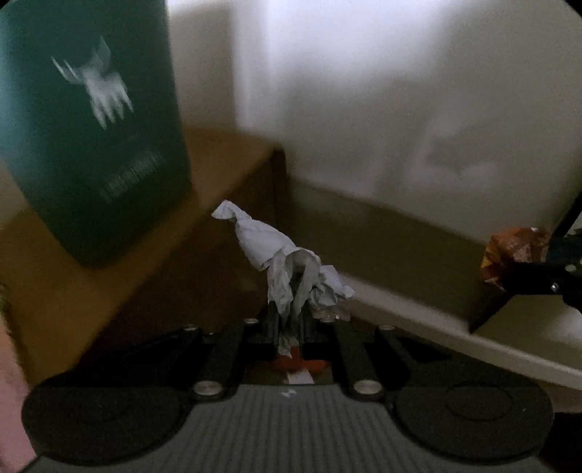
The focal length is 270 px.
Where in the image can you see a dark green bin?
(91, 127)

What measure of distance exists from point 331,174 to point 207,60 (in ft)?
1.170

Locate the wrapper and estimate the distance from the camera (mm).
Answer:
(509,251), 241 mm

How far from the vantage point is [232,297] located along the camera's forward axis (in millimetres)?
437

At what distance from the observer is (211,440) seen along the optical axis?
1.79 inches

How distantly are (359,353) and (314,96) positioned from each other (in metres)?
0.455

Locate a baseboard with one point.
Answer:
(437, 335)

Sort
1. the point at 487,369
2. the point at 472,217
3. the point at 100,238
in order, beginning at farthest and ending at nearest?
1. the point at 472,217
2. the point at 100,238
3. the point at 487,369

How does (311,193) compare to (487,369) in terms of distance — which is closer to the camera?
(487,369)

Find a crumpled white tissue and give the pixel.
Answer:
(269, 247)

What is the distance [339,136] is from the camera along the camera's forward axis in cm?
46.0

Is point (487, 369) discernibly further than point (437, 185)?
No

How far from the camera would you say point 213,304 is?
37.9 cm

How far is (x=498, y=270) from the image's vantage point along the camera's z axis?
0.263m

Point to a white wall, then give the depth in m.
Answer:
(400, 109), 0.376 m

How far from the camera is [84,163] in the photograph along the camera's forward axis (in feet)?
0.538

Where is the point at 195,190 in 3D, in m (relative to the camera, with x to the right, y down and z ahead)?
(-0.125, -0.069, 0.328)

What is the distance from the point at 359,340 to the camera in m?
0.084

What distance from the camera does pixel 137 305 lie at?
0.235 metres

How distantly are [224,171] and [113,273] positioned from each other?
0.659 ft

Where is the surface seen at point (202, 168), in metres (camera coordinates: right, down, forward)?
(-0.130, -0.108, 0.362)

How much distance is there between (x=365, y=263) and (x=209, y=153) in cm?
44.1
